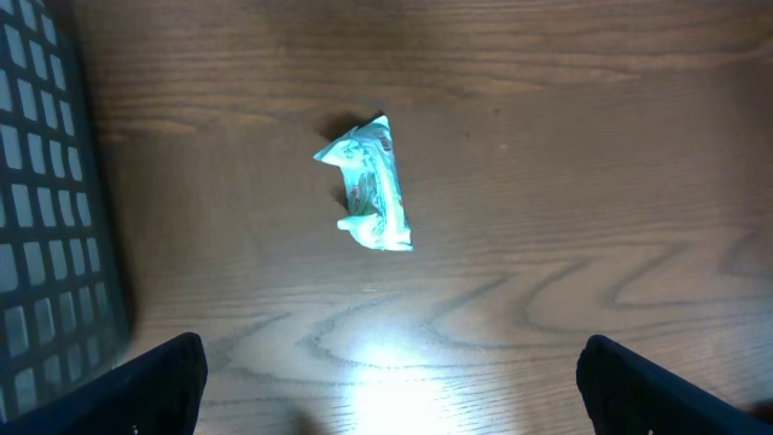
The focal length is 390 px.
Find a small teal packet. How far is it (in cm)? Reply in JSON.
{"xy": [360, 151], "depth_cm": 36.4}
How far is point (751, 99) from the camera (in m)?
0.42
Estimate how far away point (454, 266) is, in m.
0.39
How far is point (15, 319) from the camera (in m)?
0.21
